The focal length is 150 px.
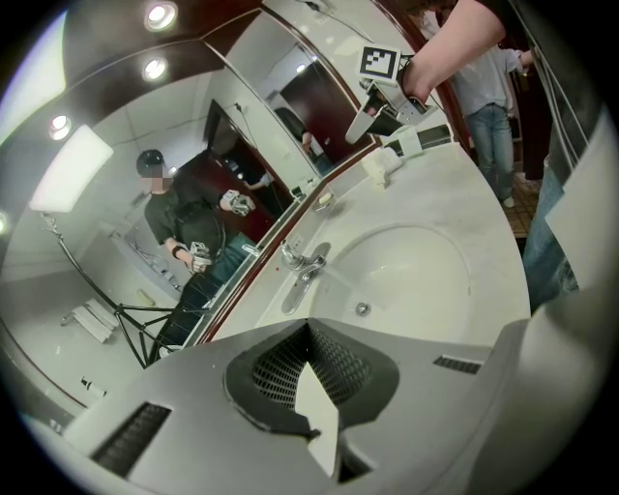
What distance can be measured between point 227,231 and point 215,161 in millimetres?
1185

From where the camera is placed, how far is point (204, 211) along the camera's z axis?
85.5cm

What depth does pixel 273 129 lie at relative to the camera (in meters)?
0.847

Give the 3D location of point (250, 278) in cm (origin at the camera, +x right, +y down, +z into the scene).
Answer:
(-17.2, 10.3, 42.3)

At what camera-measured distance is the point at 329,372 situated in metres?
0.076

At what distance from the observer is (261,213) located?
1.873 metres

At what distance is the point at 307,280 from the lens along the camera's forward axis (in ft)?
1.430

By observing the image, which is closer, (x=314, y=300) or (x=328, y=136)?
(x=314, y=300)

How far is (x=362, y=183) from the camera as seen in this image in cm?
68.6

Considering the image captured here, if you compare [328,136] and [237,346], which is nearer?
[237,346]

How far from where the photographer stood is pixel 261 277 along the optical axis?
0.448 meters

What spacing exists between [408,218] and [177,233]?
1179 millimetres

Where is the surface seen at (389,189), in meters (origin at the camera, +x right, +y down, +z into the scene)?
(0.320, -0.217, 0.509)

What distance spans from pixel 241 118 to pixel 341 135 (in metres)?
1.140

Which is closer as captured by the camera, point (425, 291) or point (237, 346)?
point (237, 346)

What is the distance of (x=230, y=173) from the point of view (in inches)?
63.11

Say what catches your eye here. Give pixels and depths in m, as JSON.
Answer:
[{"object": "faucet", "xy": [305, 267], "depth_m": 0.377}, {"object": "basin", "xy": [426, 281], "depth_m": 0.335}]

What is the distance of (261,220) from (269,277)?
154.1cm
